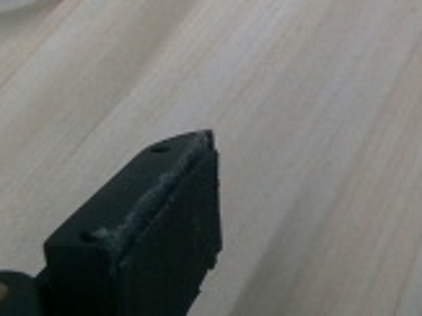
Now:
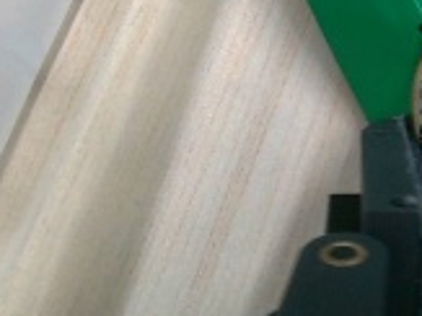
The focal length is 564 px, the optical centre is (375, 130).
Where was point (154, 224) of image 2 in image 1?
out of view
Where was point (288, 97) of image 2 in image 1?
out of view
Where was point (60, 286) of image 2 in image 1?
out of view
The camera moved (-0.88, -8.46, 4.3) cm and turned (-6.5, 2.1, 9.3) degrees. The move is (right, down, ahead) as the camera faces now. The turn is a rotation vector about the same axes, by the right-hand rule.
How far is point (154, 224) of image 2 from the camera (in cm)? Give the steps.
In image 1: out of view, so can't triangulate
Estimated depth ≈ 11.0 cm
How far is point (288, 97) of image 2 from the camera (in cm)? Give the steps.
In image 1: out of view, so can't triangulate
Estimated depth ≈ 12.1 cm
